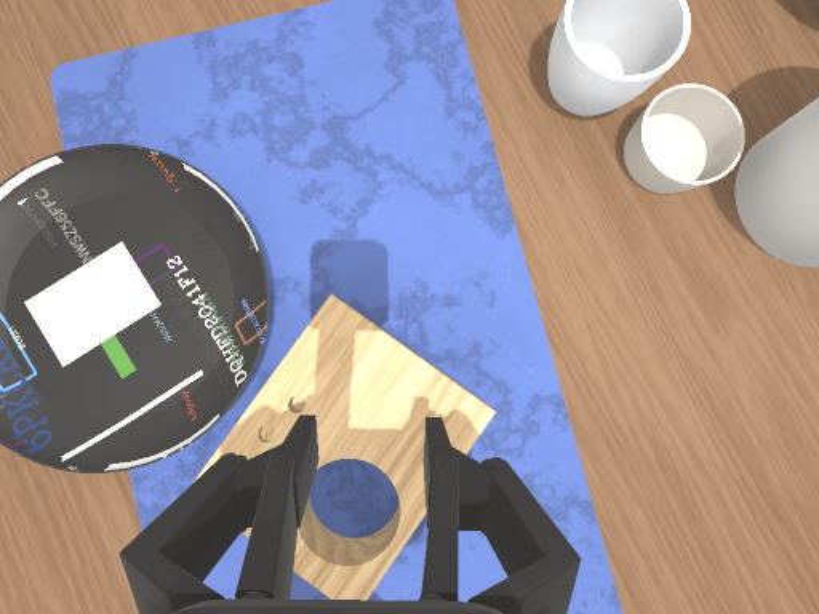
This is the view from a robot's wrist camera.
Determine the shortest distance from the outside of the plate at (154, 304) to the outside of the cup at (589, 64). about 158 millimetres
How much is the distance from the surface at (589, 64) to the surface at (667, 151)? about 70 millimetres
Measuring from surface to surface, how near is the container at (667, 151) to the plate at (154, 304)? about 182 millimetres
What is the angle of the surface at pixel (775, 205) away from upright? about 7°
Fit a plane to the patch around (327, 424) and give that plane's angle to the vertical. about 90°
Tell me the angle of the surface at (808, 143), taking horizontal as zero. about 83°
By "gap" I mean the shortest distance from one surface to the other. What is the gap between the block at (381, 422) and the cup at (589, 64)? about 139 millimetres
